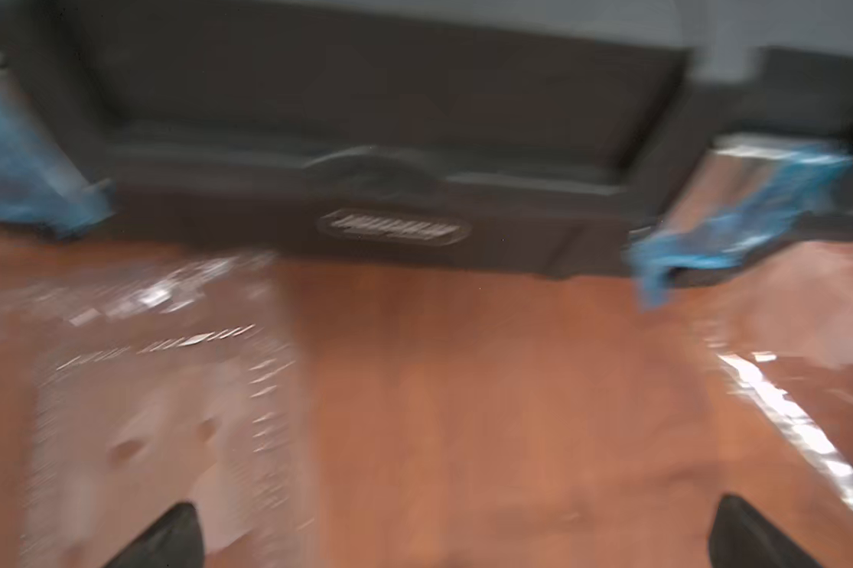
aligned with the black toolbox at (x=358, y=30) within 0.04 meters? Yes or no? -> no
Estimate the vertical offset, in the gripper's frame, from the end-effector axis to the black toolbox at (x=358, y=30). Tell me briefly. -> Move the gripper 0.069 meters up.
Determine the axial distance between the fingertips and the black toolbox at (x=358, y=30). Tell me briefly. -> It's 0.071 meters.
